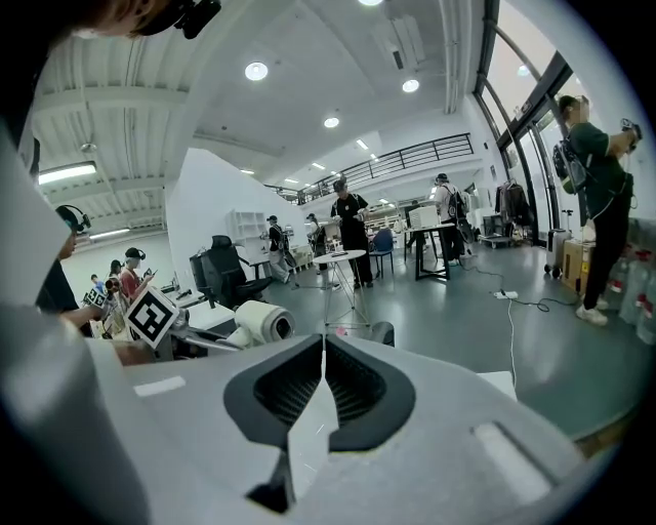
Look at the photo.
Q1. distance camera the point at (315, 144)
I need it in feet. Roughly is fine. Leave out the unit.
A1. 19

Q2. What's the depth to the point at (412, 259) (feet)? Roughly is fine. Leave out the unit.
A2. 10

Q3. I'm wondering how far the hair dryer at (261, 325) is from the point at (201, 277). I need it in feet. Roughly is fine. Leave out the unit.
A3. 9

